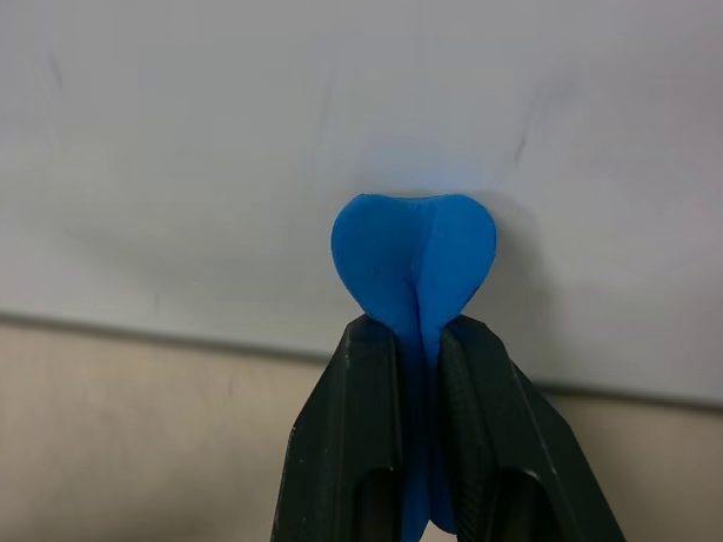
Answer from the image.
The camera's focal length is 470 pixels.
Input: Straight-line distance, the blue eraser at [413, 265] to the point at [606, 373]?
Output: 7.9cm
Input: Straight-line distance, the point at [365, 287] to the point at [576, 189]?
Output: 4.9cm
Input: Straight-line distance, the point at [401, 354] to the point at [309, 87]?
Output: 5.4cm
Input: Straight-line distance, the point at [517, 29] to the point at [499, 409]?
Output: 6.1cm
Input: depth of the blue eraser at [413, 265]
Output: 8.9cm
